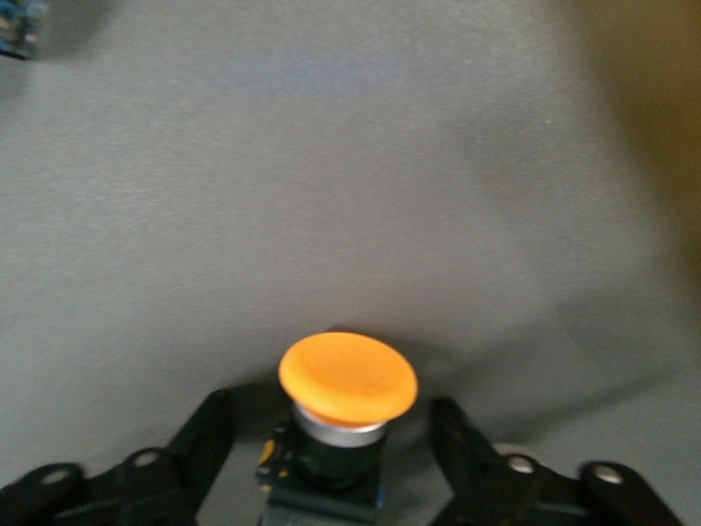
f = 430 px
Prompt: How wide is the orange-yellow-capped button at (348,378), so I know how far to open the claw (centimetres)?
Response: roughly 4.0 cm

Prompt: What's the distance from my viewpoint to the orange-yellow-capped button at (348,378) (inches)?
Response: roughly 4.7 in

